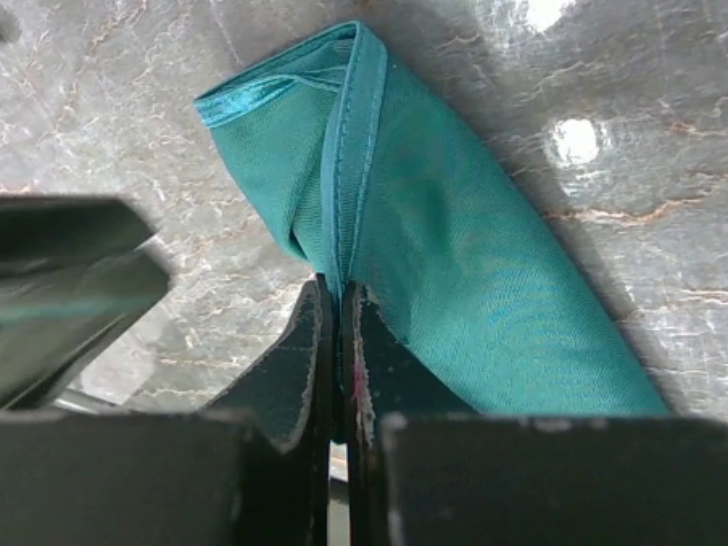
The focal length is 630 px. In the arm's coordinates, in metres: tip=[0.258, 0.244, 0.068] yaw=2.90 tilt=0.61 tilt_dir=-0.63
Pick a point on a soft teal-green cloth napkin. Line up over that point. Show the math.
Soft teal-green cloth napkin: pixel (369, 179)
Spot straight below the gripper: (415, 211)
Error right in the picture ≈ -0.006 m
Error up in the picture ≈ 0.017 m
Picture right, in the arm's axes = (cos(yaw), sin(yaw)) = (cos(2.90), sin(2.90)) = (-0.971, 0.239)
Picture up, in the arm's axes = (-sin(yaw), cos(yaw)) = (-0.239, -0.971)
Move = error right × picture right + error up × picture up = -0.006 × (-0.971, 0.239) + 0.017 × (-0.239, -0.971) = (0.002, -0.018) m
New position = tip + move = (0.258, 0.244) + (0.002, -0.018) = (0.260, 0.226) m
Distance to move = √(0.002² + (-0.018)²) = 0.018 m
Lined up before moving (within 0.02 m)? 0.018 < 0.02, so yes
